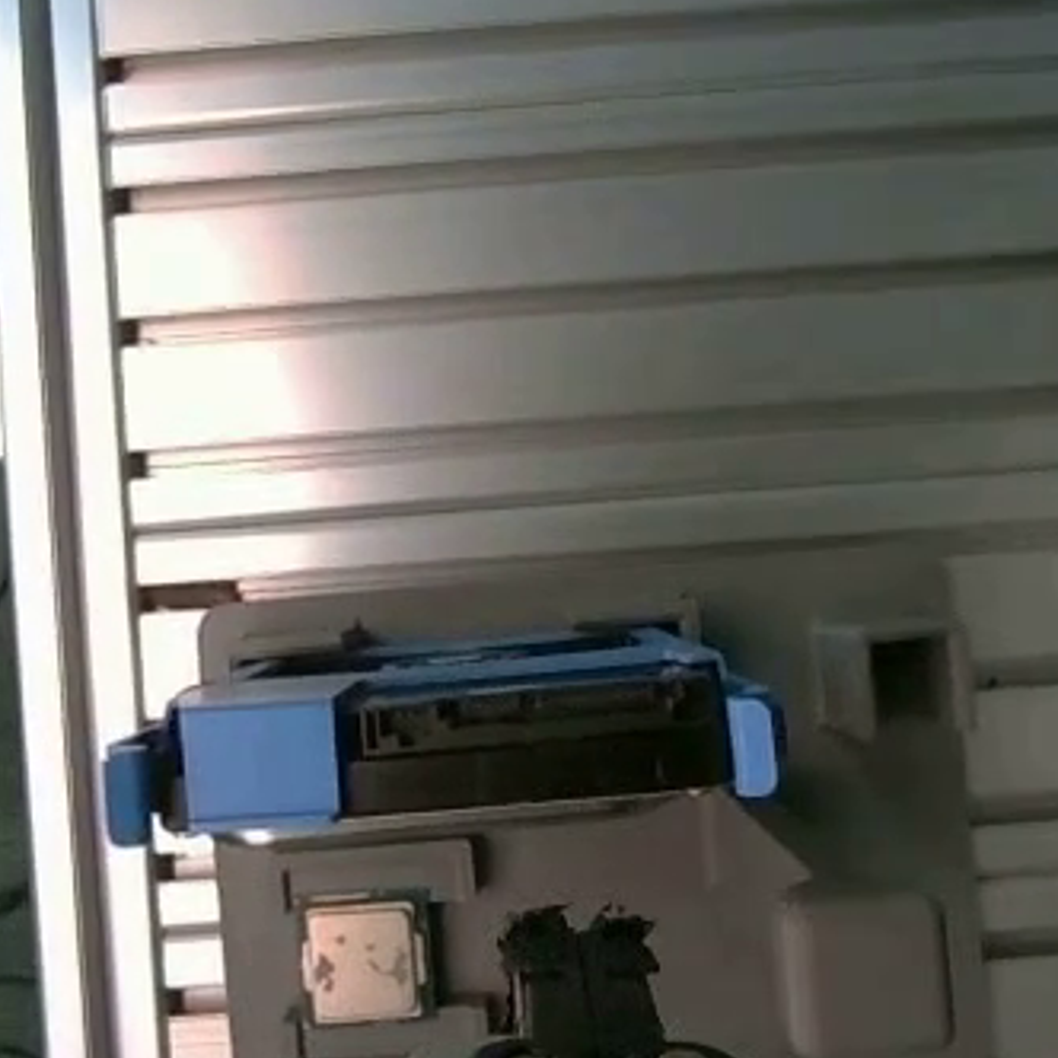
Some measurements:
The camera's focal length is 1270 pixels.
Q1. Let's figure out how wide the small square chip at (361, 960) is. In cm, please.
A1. Something like 3.5 centimetres.

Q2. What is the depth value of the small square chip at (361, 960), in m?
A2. Maybe 0.349 metres.

